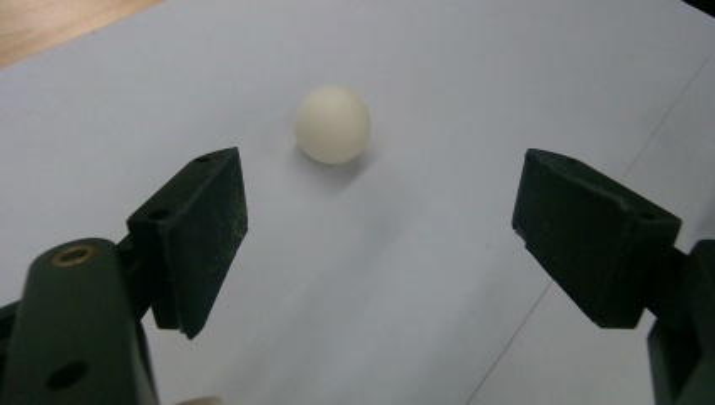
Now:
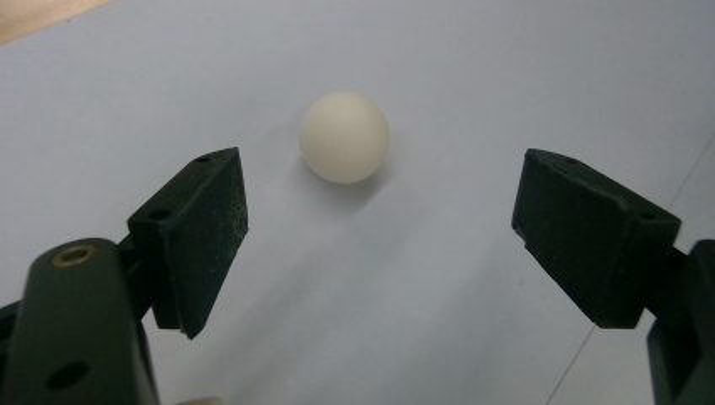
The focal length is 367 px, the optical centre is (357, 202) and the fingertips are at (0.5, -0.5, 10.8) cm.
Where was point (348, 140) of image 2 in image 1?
[335, 126]
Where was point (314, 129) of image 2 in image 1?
[307, 118]
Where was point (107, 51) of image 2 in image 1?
[126, 58]
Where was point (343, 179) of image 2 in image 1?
[333, 162]
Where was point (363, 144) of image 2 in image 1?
[349, 130]
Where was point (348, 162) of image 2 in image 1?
[337, 148]
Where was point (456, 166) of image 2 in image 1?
[435, 154]
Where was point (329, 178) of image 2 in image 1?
[322, 161]
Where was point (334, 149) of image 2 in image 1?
[324, 134]
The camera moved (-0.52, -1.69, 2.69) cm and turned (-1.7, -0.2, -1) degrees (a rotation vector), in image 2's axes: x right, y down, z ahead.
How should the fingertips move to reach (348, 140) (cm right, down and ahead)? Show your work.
Same point in image 1: (335, 126)
Lens distortion: small
With the camera's turn undone = (335, 126) rotated by (1.7, 0.2, 1) degrees = (338, 114)
Disparity in y = 114 − 140 = -26 px
Pixels from centre = 114 − 202 = -88 px
Depth = (focal length × move down − pixels from centre × move ahead) ÷ disparity = (367 × (-1.69) − (-88) × 2.69) ÷ (-26) = (-620.23 − (-236.72)) ÷ (-26) = -383.51 ÷ (-26) = 14.8 cm
Right of the camera = (x − centre x) × depth ÷ focal length = (348 − 357) × 14.8 ÷ 367 = -0.4 cm
Down from the camera = (y − centre y) × depth ÷ focal length = (140 − 202) × 14.8 ÷ 367 = -2.5 cm
From the fingertips = (right, down, depth) − fingertips = (-0.4, -2.5, 14.8) − (0.5, -0.5, 10.8) = (-0.9, -2.0, 4.0) cm
Would closing now pinch that exact spot? no
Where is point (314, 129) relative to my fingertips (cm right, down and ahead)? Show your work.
Same point in image 1: (307, 118)
Lens distortion: small
With the camera's turn undone = (307, 118) rotated by (1.7, 0.2, 1) degrees = (310, 106)
Disparity in y = 106 − 129 = -23 px
Pixels from centre = 106 − 202 = -96 px
Depth = (focal length × move down − pixels from centre × move ahead) ÷ disparity = (367 × (-1.69) − (-96) × 2.69) ÷ (-23) = (-620.23 − (-258.24)) ÷ (-23) = -361.99 ÷ (-23) = 15.7 cm
Right of the camera = (x − centre x) × depth ÷ focal length = (314 − 357) × 15.7 ÷ 367 = -1.8 cm
Down from the camera = (y − centre y) × depth ÷ focal length = (129 − 202) × 15.7 ÷ 367 = -3.1 cm
From the fingertips = (right, down, depth) − fingertips = (-1.8, -3.1, 15.7) − (0.5, -0.5, 10.8) = (-2.3, -2.6, 4.9) cm
Would closing now pinch that exact spot? no
